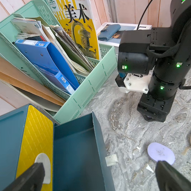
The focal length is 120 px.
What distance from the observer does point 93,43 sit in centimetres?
46.0

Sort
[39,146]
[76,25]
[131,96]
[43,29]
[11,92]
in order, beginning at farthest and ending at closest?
[11,92] > [76,25] > [131,96] > [43,29] > [39,146]

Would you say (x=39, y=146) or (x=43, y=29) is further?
(x=43, y=29)

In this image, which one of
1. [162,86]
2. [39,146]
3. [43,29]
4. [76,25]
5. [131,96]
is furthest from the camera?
[76,25]

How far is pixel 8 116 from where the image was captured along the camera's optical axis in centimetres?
19.6

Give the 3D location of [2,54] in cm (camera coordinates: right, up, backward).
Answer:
(-31.6, 12.9, -42.0)

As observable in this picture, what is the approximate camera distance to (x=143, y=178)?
0.27 metres

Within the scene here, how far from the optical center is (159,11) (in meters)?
0.57

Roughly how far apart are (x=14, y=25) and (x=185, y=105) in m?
0.58

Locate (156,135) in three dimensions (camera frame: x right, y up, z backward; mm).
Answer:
(164, -102, -313)

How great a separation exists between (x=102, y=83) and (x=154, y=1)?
45.1 centimetres

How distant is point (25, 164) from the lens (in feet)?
0.51

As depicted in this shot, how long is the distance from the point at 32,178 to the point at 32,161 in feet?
0.32

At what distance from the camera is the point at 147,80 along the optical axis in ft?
0.89

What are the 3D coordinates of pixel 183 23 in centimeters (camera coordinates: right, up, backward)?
(10.7, 8.1, -14.2)

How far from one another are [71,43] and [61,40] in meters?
0.03

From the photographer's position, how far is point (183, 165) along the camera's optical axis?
0.26m

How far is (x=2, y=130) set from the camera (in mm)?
187

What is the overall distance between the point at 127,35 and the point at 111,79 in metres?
0.29

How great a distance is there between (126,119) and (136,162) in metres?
0.11

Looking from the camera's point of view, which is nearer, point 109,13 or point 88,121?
point 88,121

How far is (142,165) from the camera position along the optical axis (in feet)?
0.94

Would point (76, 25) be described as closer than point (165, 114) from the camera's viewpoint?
No
